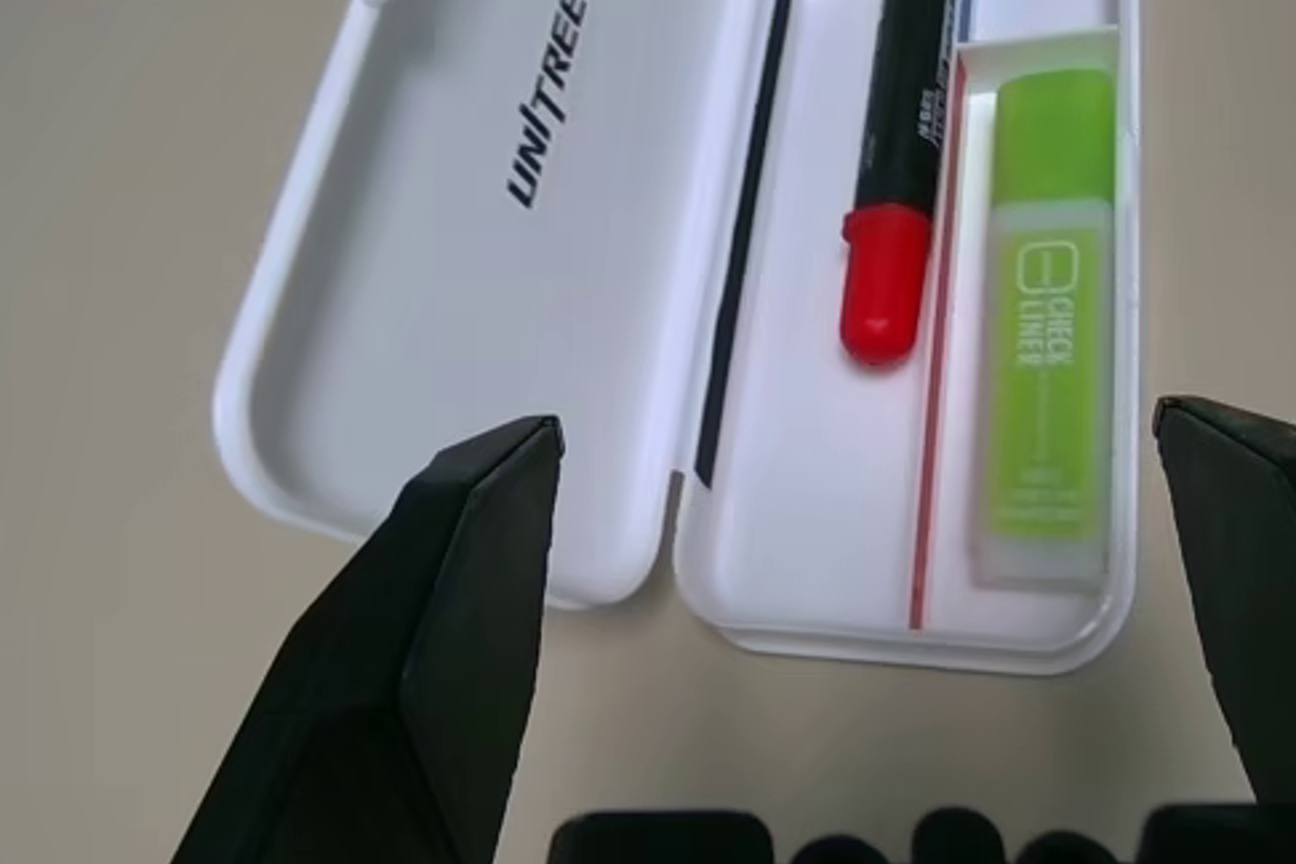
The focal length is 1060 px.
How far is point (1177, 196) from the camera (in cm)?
22.6
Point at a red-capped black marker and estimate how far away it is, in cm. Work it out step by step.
Location: (886, 230)
Edge pixels: (868, 124), (942, 135)
Apparent size = sqrt((942 - 868)^2 + (135 - 124)^2) = 75 px
True size ≈ 1.7 cm
Depth = focal length * true size / apparent size = 1060 * 1.7 / 75 = 24.0 cm
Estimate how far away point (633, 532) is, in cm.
21.0
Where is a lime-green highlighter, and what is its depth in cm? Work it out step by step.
Location: (1046, 409)
Edge pixels: (988, 325), (1111, 330)
Apparent size = sqrt((1111 - 988)^2 + (330 - 325)^2) = 123 px
True size ≈ 2.4 cm
Depth = focal length * true size / apparent size = 1060 * 2.4 / 123 = 20.7 cm
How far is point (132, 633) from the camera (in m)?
0.25
